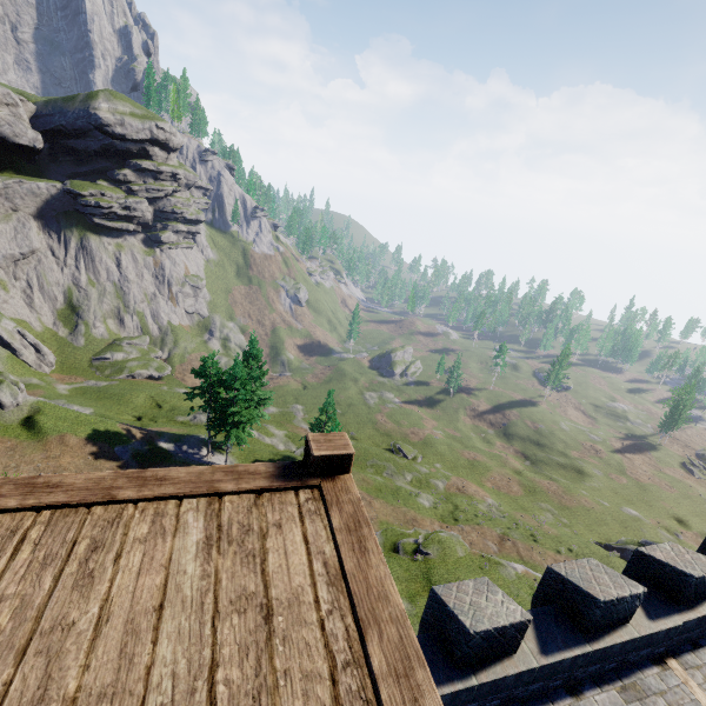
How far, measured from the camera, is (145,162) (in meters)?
70.5

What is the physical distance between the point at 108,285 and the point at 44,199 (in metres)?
16.0

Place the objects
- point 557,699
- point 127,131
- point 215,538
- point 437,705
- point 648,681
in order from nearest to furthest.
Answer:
point 437,705
point 215,538
point 557,699
point 648,681
point 127,131

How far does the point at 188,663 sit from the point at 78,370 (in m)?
72.9

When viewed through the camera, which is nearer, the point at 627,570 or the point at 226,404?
the point at 627,570

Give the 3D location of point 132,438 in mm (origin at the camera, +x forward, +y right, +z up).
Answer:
(39470, -22718, -8795)

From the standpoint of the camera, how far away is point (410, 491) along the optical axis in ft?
153

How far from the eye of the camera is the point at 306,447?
2.87 metres

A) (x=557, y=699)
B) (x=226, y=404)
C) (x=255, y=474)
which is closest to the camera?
(x=255, y=474)

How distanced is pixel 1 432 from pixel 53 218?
1863 inches

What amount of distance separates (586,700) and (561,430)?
8148 cm

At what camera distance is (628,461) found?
7045cm

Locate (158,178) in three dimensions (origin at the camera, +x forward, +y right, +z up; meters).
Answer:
(73.51, -37.88, 34.05)

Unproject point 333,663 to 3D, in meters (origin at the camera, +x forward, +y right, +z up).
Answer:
(1.73, -0.09, -1.40)

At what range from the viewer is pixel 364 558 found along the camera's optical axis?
2194 mm

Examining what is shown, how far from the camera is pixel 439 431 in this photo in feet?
235

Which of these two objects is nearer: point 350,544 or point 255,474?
point 350,544

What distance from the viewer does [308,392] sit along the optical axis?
7566 cm

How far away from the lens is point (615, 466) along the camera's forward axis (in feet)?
224

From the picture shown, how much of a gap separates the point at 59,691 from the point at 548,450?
82.6 metres

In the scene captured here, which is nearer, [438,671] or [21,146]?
[438,671]

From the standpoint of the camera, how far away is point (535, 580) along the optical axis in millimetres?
30753

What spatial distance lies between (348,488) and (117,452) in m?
42.4
